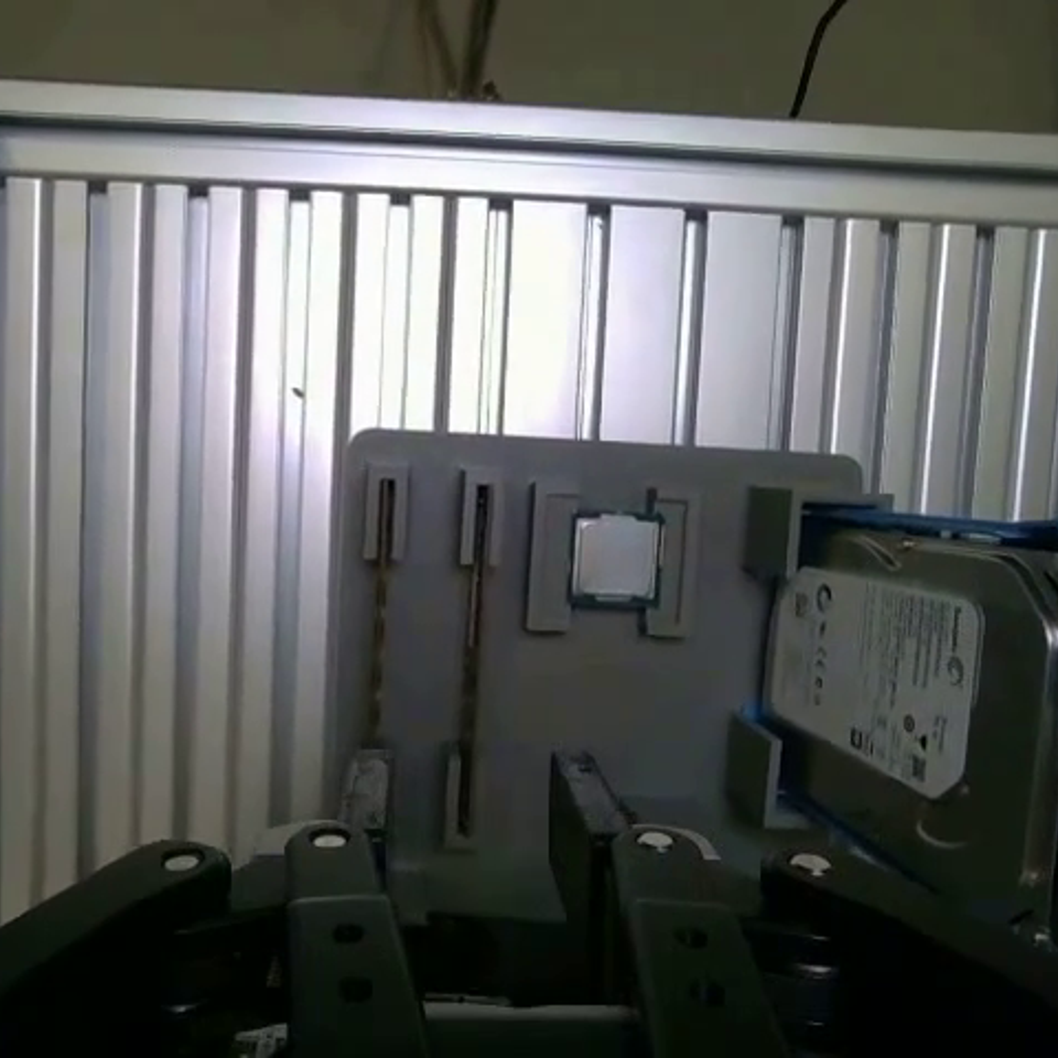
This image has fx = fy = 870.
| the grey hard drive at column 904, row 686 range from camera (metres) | 0.258 |
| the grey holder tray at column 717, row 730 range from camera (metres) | 0.353 |
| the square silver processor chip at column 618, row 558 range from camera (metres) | 0.336 |
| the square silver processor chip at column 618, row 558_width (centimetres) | 3.3 |
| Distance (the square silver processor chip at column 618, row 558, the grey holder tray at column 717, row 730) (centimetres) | 8.5 |
